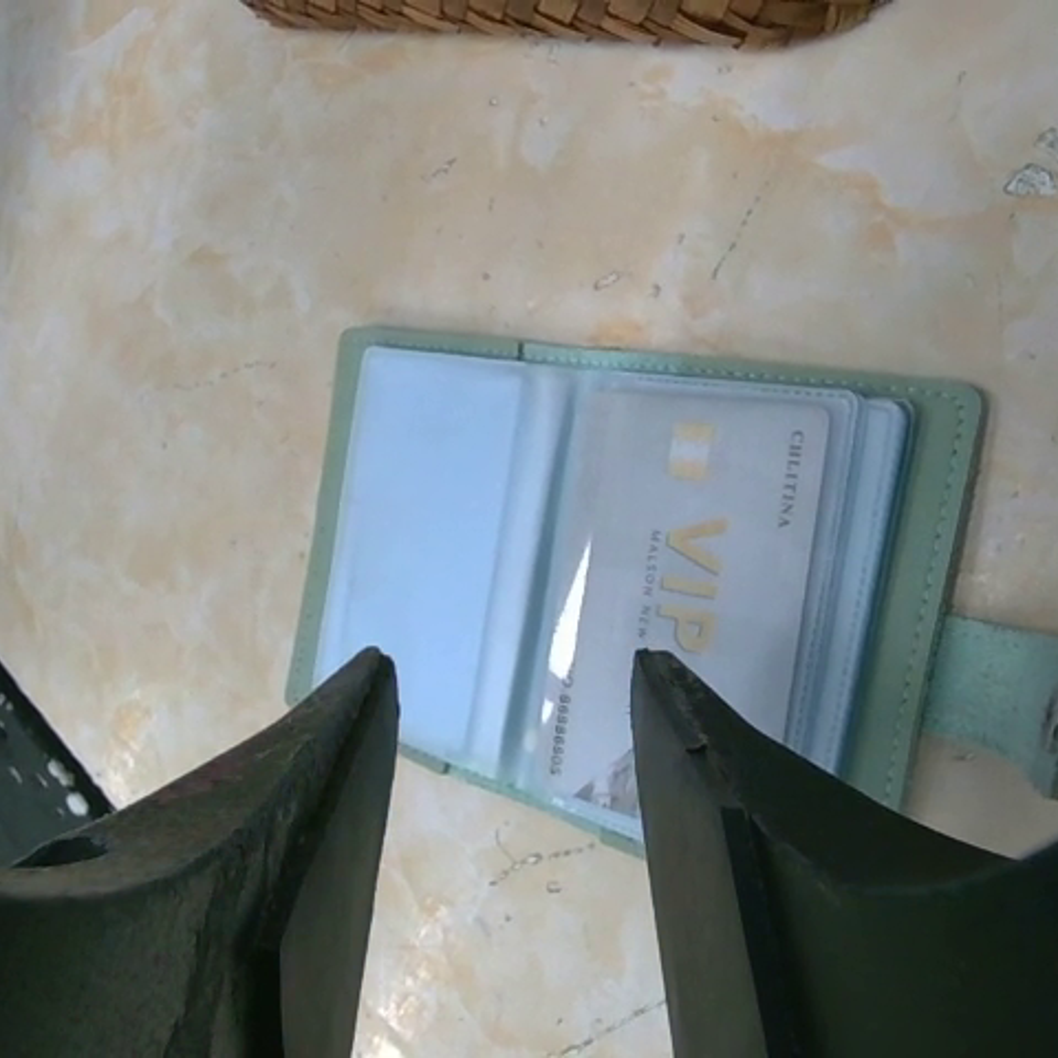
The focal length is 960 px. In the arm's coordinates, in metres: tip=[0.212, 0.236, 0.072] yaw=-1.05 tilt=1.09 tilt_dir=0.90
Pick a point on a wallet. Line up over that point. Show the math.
Wallet: pixel (598, 505)
Spot straight below the gripper: (689, 659)
Offset right in the image ≈ -0.015 m
Offset up in the image ≈ 0.032 m
Image right, in the arm's axes = (cos(yaw), sin(yaw)) = (cos(-1.05), sin(-1.05)) = (0.498, -0.867)
Image up, in the arm's axes = (-sin(yaw), cos(yaw)) = (0.867, 0.498)
Move = offset right · image right + offset up · image up = -0.015 · (0.498, -0.867) + 0.032 · (0.867, 0.498) = (0.020, 0.029) m
Target = tip + move = (0.212, 0.236) + (0.020, 0.029) = (0.232, 0.265) m
Length of the move = √(0.020² + 0.029²) = 0.035 m
Lined up before moving (within 0.02 m)? 0.035 ≥ 0.02, so no
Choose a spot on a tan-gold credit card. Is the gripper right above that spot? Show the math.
Tan-gold credit card: pixel (702, 463)
Spot straight below the gripper: (689, 659)
Offset right in the image ≈ 0.008 m
Offset up in the image ≈ 0.039 m
Image right, in the arm's axes = (cos(yaw), sin(yaw)) = (cos(-1.05), sin(-1.05)) = (0.498, -0.867)
Image up, in the arm's axes = (-sin(yaw), cos(yaw)) = (0.867, 0.498)
Move = offset right · image right + offset up · image up = 0.008 · (0.498, -0.867) + 0.039 · (0.867, 0.498) = (0.038, 0.012) m
Target = tip + move = (0.212, 0.236) + (0.038, 0.012) = (0.250, 0.248) m
Length of the move = √(0.038² + 0.012²) = 0.040 m
Lined up (within 0.02 m)? 0.040 ≥ 0.02, so no
